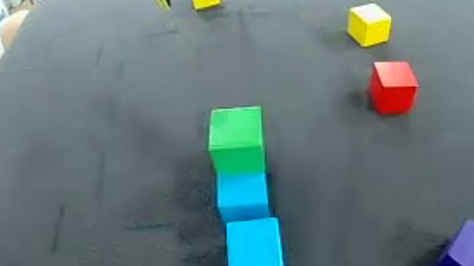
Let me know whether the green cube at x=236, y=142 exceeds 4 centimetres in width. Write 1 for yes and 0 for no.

0

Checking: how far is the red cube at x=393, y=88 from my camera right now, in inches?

10.2 inches

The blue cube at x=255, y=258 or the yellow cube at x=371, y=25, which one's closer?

The blue cube

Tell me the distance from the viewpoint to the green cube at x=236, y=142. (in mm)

206 millimetres

